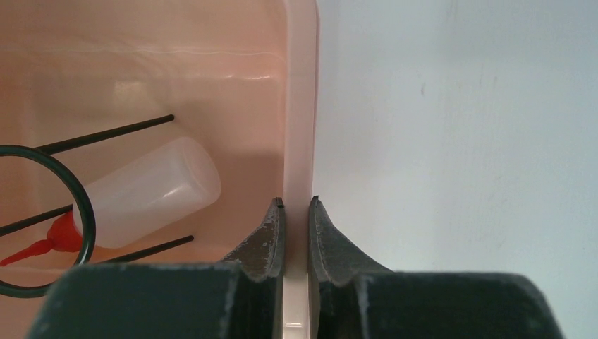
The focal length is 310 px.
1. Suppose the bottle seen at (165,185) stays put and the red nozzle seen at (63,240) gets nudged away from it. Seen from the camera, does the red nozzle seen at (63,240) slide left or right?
left
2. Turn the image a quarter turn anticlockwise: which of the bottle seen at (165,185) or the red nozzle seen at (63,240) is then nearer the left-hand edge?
the bottle
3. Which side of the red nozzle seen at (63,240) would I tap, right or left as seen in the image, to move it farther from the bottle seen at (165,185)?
right
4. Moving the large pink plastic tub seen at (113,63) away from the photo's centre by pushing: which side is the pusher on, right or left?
right
